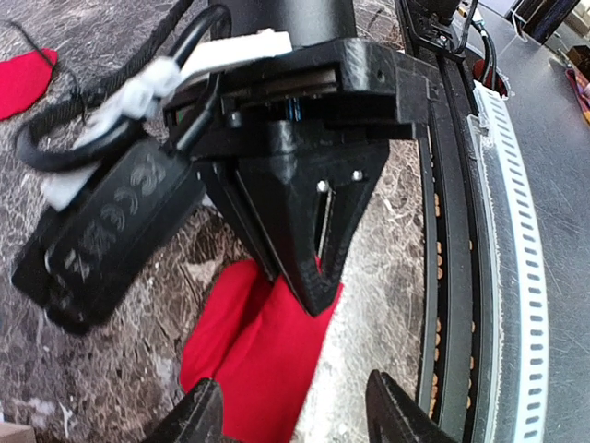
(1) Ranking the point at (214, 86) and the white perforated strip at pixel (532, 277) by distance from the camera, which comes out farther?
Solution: The white perforated strip at pixel (532, 277) is farther.
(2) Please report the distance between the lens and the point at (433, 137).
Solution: Its depth is about 229mm.
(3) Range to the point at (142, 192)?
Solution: It's 65mm away.
